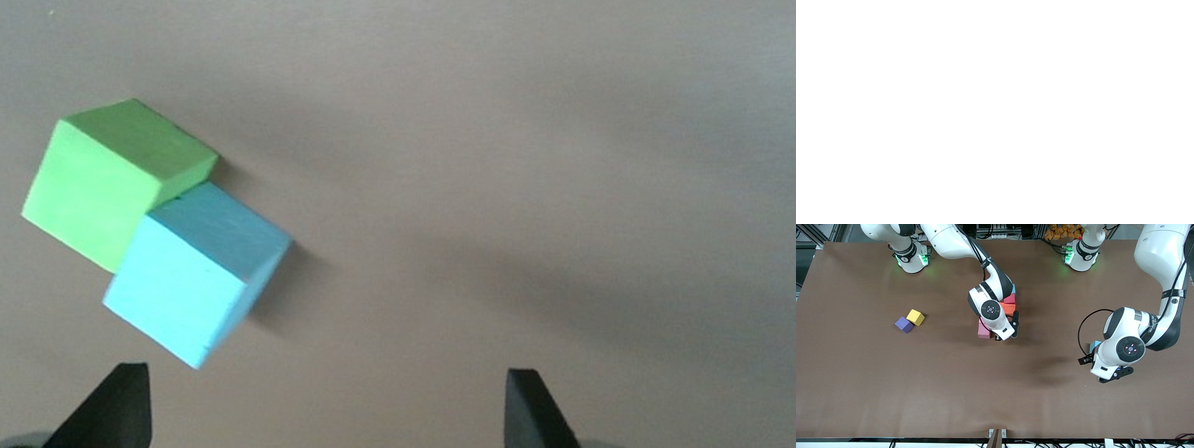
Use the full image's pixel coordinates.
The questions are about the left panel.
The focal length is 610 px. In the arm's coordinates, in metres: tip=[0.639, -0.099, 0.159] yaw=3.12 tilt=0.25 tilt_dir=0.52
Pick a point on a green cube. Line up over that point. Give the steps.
Green cube: pixel (105, 181)
Going straight down, the gripper lands at: (414, 221)
Error right in the picture ≈ -0.141 m
Error up in the picture ≈ 0.031 m
Picture right, in the arm's axes = (cos(yaw), sin(yaw)) = (cos(3.12), sin(3.12)) = (-1.000, 0.022)
Picture up, in the arm's axes = (-sin(yaw), cos(yaw)) = (-0.022, -1.000)
Move = error right × picture right + error up × picture up = -0.141 × (-1.000, 0.022) + 0.031 × (-0.022, -1.000) = (0.140, -0.034) m
New position = tip + move = (0.639, -0.099) + (0.140, -0.034) = (0.779, -0.133) m
Length of the move = √(0.140² + (-0.034)²) = 0.144 m
Lined up before the move (within 0.02 m)? 0.144 ≥ 0.02, so no
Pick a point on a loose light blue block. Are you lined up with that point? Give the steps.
Loose light blue block: pixel (199, 274)
Going straight down, the gripper lands at: (414, 221)
Error right in the picture ≈ -0.095 m
Error up in the picture ≈ -0.013 m
Picture right, in the arm's axes = (cos(yaw), sin(yaw)) = (cos(3.12), sin(3.12)) = (-1.000, 0.022)
Picture up, in the arm's axes = (-sin(yaw), cos(yaw)) = (-0.022, -1.000)
Move = error right × picture right + error up × picture up = -0.095 × (-1.000, 0.022) + (-0.013) × (-0.022, -1.000) = (0.095, 0.011) m
New position = tip + move = (0.639, -0.099) + (0.095, 0.011) = (0.734, -0.088) m
Length of the move = √(0.095² + 0.011²) = 0.096 m
Lined up (within 0.02 m)? 0.096 ≥ 0.02, so no
